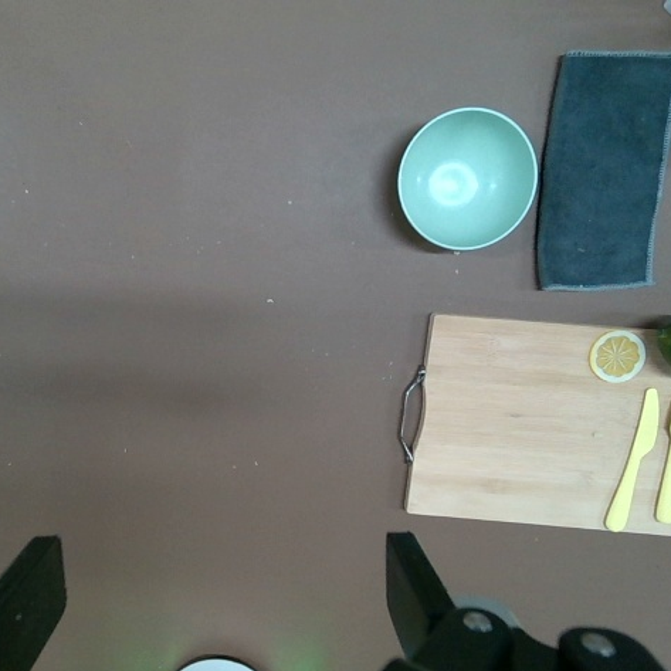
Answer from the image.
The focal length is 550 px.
Before the grasp: does the lemon slice at <617, 353> fit within a 30 mm grip aperture? Nope
What's the distance to the lemon slice at <617, 353> from the camera position? Answer in a sentence. The lemon slice at <617, 353> appears at a camera distance of 588 mm.
